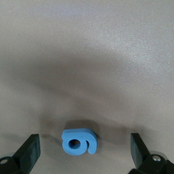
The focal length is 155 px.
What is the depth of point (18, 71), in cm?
14.7
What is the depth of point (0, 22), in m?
0.140
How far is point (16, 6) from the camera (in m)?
0.138
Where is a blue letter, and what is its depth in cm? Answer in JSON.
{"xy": [79, 141], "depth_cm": 15.3}
